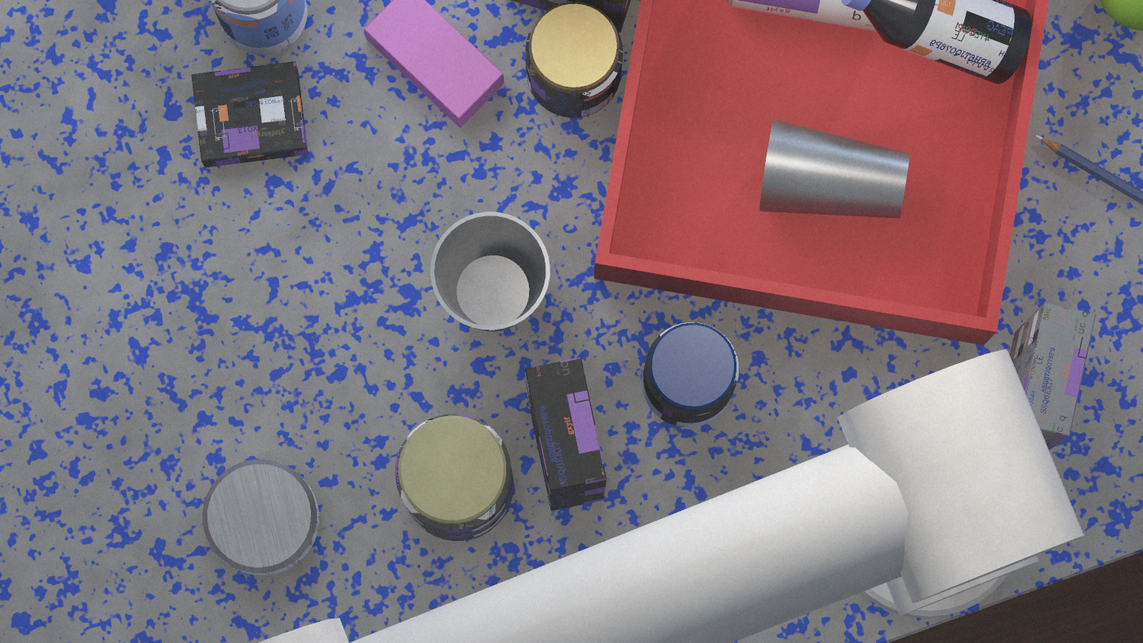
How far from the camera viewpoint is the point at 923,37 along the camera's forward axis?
2415 millimetres

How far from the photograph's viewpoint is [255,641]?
245.6cm

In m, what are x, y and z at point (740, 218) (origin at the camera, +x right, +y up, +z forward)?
(0.128, 0.079, 2.499)

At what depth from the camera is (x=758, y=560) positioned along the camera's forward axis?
1902 millimetres

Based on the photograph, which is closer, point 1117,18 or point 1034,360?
point 1034,360

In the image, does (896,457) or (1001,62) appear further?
(1001,62)

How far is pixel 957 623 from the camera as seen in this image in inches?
125.86

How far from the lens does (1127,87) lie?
99.10 inches

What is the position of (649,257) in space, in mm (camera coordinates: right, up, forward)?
(59, 49, 2494)

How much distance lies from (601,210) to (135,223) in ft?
1.163

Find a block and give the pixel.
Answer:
[434, 57]

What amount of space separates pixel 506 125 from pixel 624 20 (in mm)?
121

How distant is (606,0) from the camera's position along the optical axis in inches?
95.76

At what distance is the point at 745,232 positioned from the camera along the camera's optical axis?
8.194 ft

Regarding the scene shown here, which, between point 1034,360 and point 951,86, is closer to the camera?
point 1034,360

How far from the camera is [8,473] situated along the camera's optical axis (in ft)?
8.114

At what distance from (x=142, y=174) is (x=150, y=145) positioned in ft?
0.075

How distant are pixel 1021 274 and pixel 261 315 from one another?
1.897ft

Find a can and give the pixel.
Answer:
[260, 517]
